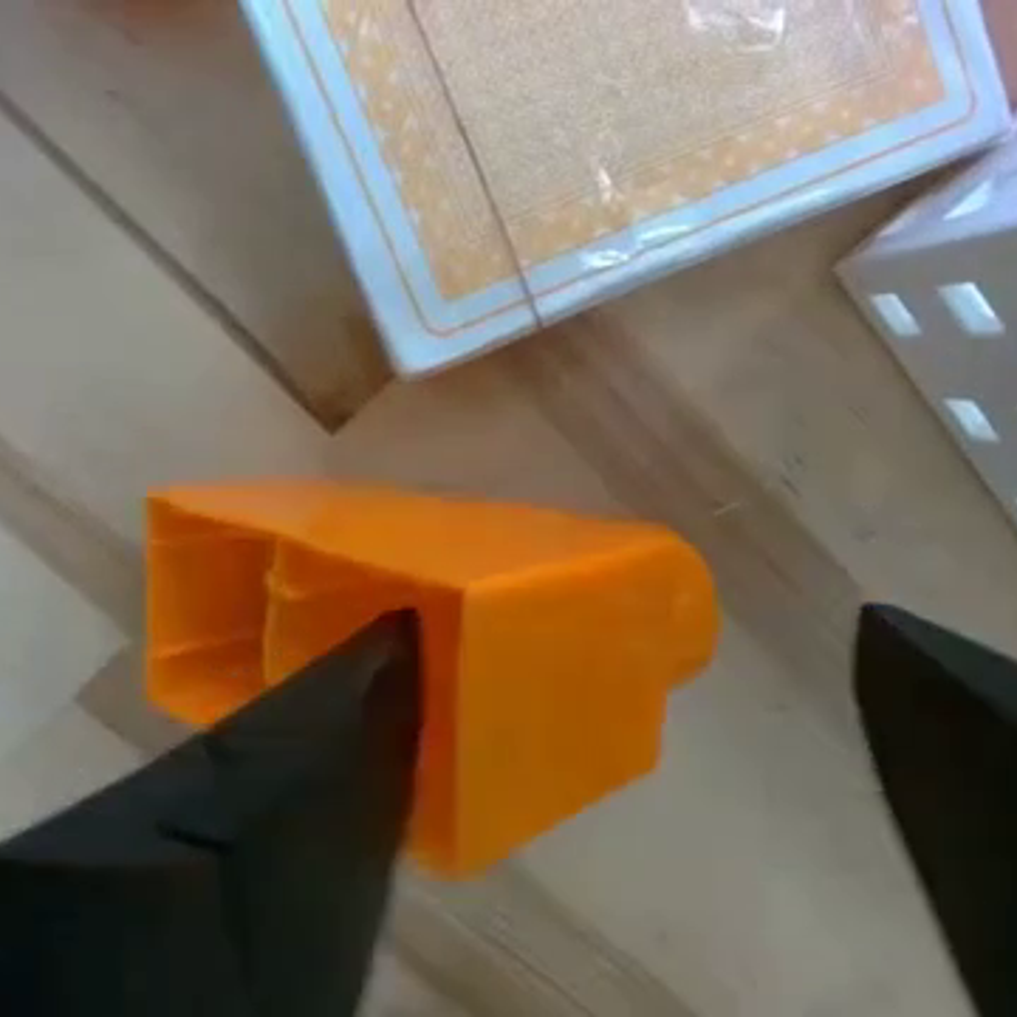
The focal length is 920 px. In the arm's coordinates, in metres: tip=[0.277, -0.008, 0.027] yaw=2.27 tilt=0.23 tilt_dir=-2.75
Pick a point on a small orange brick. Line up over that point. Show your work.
Small orange brick: at (495, 665)
Going straight down, the gripper lands at: (661, 663)
Offset right in the image ≈ -0.020 m
Offset up in the image ≈ 0.005 m
Image right, in the arm's axes = (cos(yaw), sin(yaw)) = (cos(2.27), sin(2.27)) = (-0.644, 0.765)
Image up, in the arm's axes = (-sin(yaw), cos(yaw)) = (-0.765, -0.644)
Move = offset right * image right + offset up * image up = -0.020 * (-0.644, 0.765) + 0.005 * (-0.765, -0.644) = (0.009, -0.019) m
Goal = tip + move = (0.277, -0.008) + (0.009, -0.019) = (0.286, -0.027) m
Distance to move = sqrt(0.009^2 + (-0.019)^2) = 0.021 m
Lined up to begin with (within 0.02 m)? 0.021 >= 0.02, so no
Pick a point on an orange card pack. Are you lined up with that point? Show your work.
Orange card pack: at (608, 128)
Going straight down, the gripper lands at: (661, 663)
Offset right in the image ≈ -0.005 m
Offset up in the image ≈ 0.066 m
Image right, in the arm's axes = (cos(yaw), sin(yaw)) = (cos(2.27), sin(2.27)) = (-0.644, 0.765)
Image up, in the arm's axes = (-sin(yaw), cos(yaw)) = (-0.765, -0.644)
Move = offset right * image right + offset up * image up = -0.005 * (-0.644, 0.765) + 0.066 * (-0.765, -0.644) = (-0.047, -0.046) m
Goal = tip + move = (0.277, -0.008) + (-0.047, -0.046) = (0.230, -0.054) m
Distance to move = sqrt((-0.047)^2 + (-0.046)^2) = 0.066 m
Lined up (within 0.02 m)? 0.066 >= 0.02, so no
